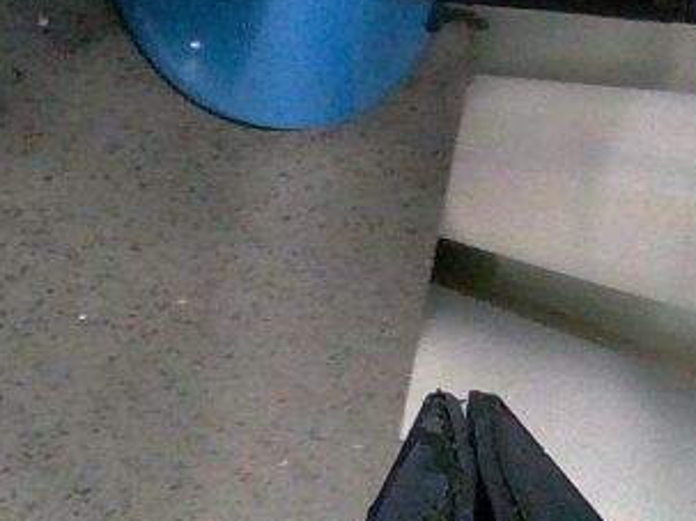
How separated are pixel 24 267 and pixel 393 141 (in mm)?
155

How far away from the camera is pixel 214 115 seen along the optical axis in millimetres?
319

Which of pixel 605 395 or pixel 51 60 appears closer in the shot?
pixel 51 60

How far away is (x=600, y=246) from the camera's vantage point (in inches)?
13.27

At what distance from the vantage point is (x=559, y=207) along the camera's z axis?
35.0cm

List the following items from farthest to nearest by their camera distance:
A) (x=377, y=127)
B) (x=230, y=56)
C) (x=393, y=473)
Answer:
(x=377, y=127) → (x=230, y=56) → (x=393, y=473)

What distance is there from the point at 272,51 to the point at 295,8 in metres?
0.017

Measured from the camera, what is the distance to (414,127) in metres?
0.377

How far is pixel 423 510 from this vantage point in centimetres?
7.9

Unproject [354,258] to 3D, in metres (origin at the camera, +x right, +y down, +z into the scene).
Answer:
(0.003, -0.001, 0.373)

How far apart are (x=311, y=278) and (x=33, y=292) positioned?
10.9 centimetres

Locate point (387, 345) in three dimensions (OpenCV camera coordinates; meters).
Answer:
(0.017, 0.036, 0.395)

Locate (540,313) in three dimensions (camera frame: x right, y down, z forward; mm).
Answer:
(82, 22, 387)

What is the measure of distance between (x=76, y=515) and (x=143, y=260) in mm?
91

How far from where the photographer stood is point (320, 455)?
0.385 meters

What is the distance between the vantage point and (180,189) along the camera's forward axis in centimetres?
31.8

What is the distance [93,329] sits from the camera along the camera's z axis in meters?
0.310

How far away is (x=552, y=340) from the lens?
370 millimetres

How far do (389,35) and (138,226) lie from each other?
11.3 cm

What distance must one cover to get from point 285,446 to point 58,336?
0.363ft

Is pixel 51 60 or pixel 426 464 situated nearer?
pixel 426 464

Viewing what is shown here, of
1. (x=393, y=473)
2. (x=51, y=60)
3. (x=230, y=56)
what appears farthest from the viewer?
(x=230, y=56)

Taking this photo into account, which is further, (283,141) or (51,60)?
(283,141)
